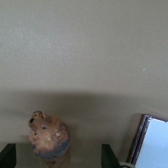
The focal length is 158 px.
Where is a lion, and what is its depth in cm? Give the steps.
Position in the image: (51, 140)
Endpoints: (32, 149), (70, 146)
Apparent size = √((70 − 32)² + (149 − 146)²) = 38 px
Actual size ≈ 3.0 cm
Distance = focal length × actual size ÷ apparent size = 158 × 3.0 ÷ 38 = 12.5 cm
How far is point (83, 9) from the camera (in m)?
0.177
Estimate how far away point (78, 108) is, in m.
0.189
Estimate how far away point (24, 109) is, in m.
0.185
